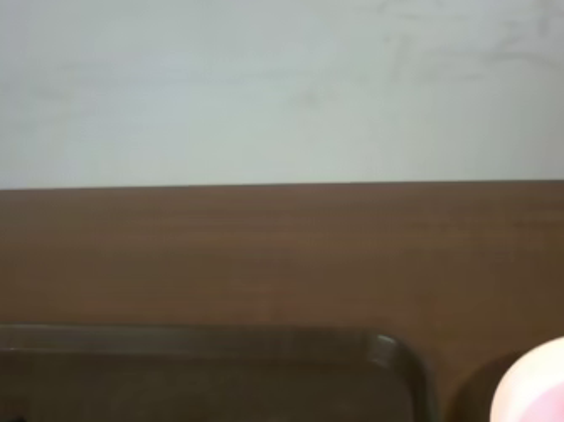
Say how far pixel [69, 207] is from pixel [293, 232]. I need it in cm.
28.0
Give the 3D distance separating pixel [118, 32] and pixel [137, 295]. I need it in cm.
30.6
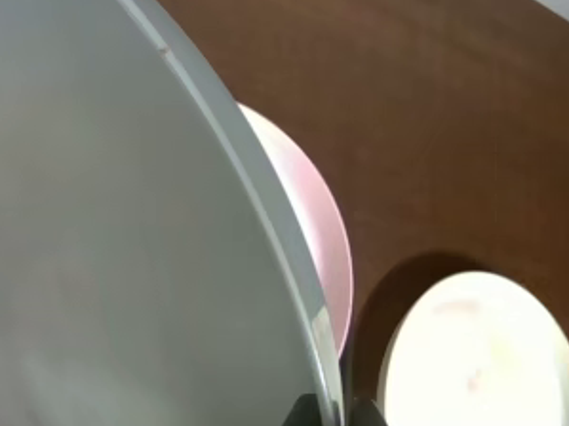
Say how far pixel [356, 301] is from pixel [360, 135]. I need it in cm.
11.9
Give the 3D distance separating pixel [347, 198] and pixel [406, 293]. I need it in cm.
7.4
